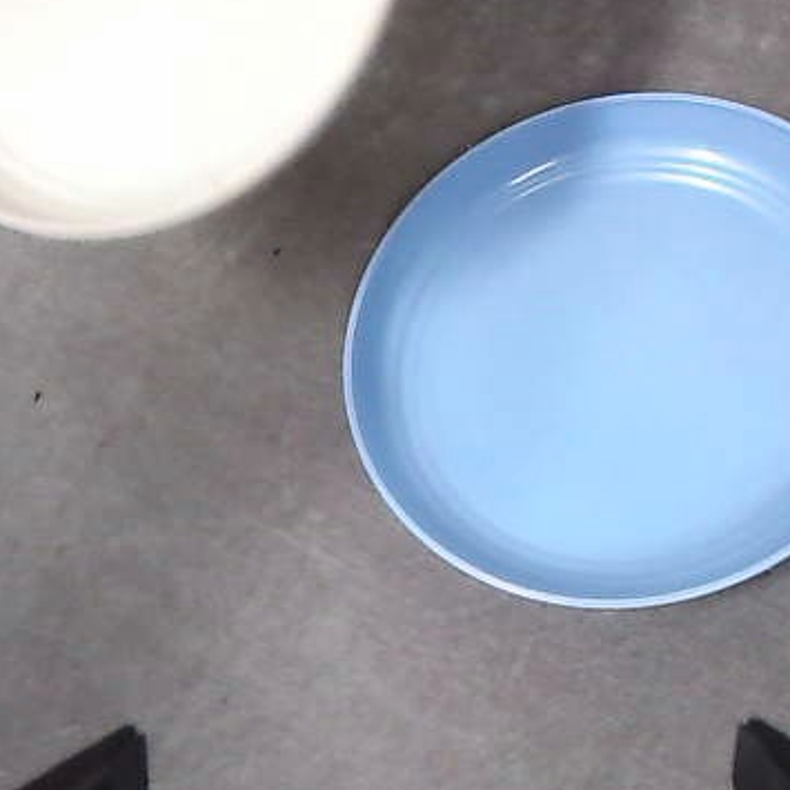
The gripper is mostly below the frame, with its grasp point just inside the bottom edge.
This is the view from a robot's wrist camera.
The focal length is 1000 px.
1. Can you tell me how I should move the hand, sideways, vertically and forward or back, to get to the white plate at pixel (101, 85)? Use a full sentence.
The move that takes the tool tip to the white plate at pixel (101, 85), in its own frame, is 12.9 centimetres left, 8.6 centimetres up and 31.3 centimetres forward.
2. distance from fingertips to the blue plate at pixel (635, 343)? Reply in plain English.
Straight-line range from the fingertips to the blue plate at pixel (635, 343): 27.5 centimetres.
